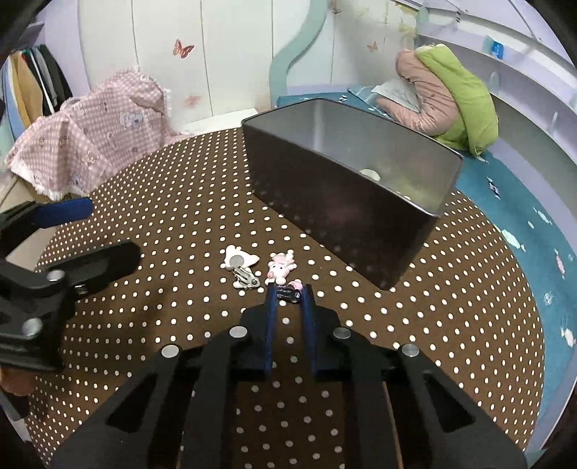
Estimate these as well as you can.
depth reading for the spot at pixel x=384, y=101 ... 102.7 cm
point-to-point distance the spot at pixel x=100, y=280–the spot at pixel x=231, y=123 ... 121.2 cm
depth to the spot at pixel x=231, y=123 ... 108.0 cm
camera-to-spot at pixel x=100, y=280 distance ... 6.8 cm
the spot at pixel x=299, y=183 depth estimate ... 13.6 cm
